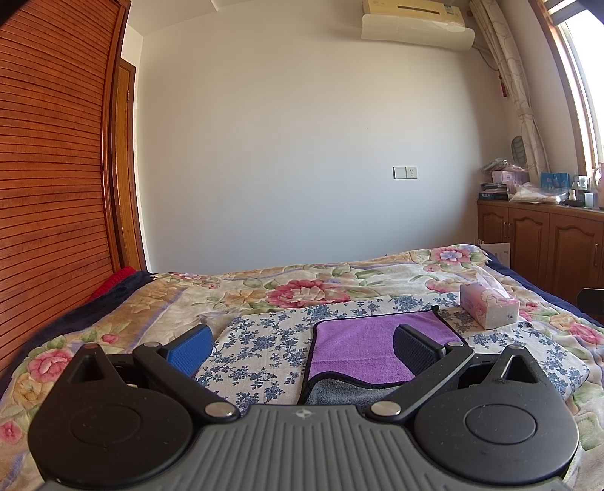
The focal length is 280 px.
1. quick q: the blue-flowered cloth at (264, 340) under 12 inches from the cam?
No
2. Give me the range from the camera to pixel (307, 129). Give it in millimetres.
1702 millimetres or so.
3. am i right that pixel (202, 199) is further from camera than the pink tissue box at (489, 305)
Yes
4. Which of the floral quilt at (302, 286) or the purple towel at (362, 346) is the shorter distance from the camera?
It's the purple towel.
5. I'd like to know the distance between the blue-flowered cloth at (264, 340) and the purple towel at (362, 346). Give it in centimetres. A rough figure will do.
That's roughly 20 centimetres.
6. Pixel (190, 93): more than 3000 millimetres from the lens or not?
No
